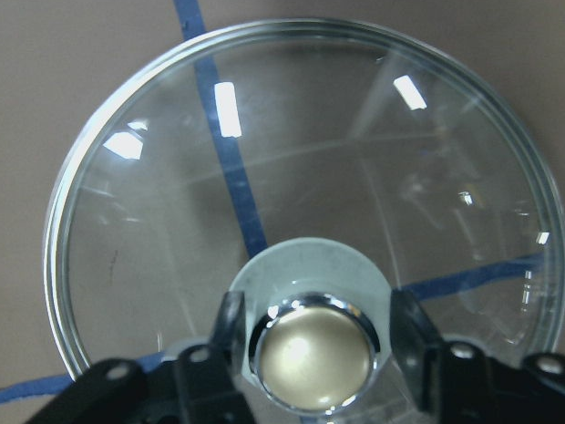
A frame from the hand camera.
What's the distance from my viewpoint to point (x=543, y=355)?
107 millimetres.
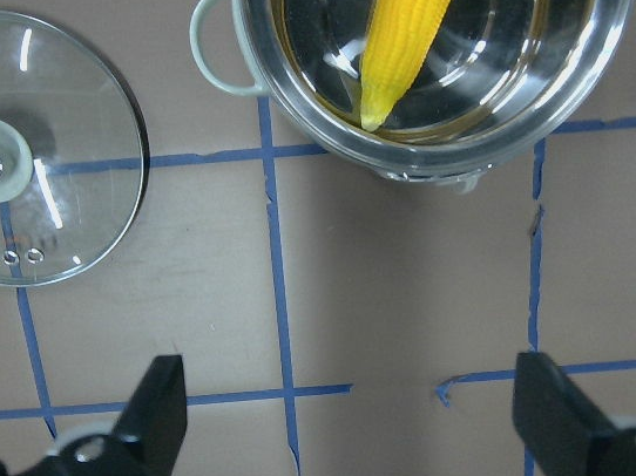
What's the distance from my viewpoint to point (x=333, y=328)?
520 millimetres.
